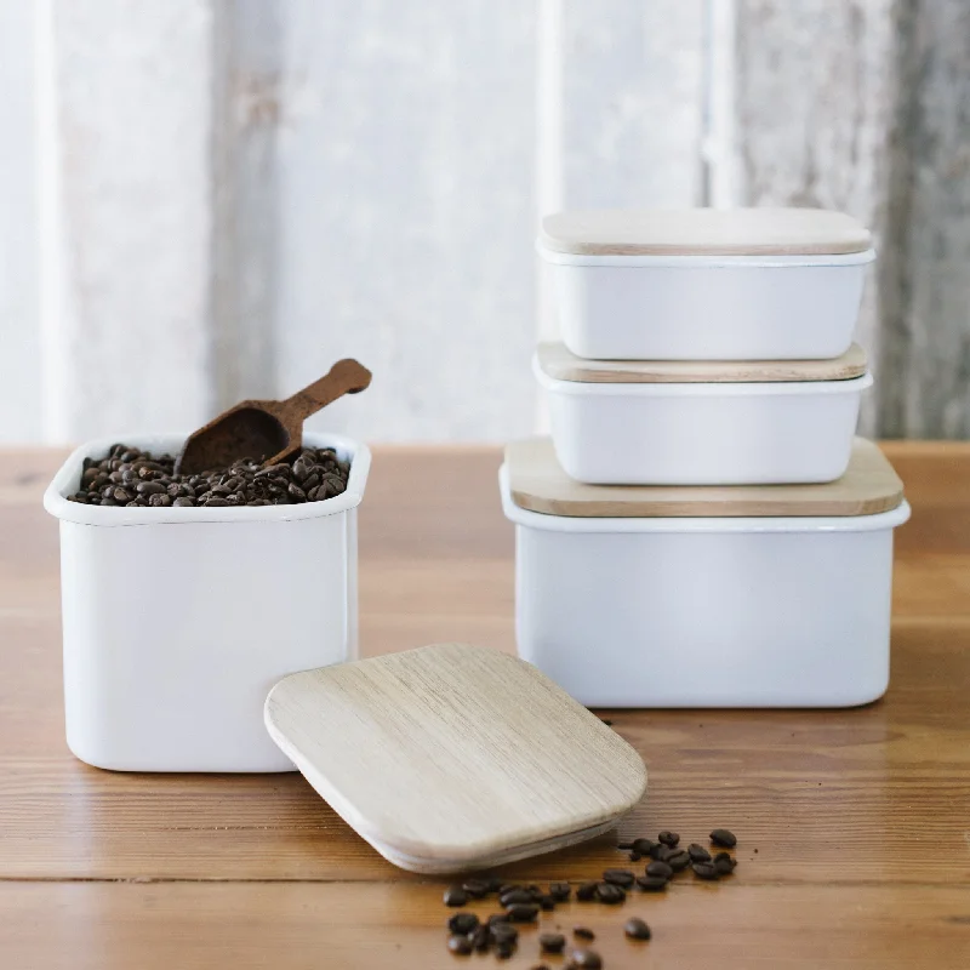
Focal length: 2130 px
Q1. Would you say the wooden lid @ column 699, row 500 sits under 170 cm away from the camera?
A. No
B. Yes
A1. B.

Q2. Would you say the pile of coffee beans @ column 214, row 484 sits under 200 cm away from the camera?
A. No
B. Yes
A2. B.

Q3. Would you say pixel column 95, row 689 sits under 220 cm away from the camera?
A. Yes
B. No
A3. A.

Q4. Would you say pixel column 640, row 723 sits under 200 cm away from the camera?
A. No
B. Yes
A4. B.

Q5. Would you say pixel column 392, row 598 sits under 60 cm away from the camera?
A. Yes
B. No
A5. B.

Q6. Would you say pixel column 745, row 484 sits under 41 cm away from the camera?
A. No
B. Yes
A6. A.

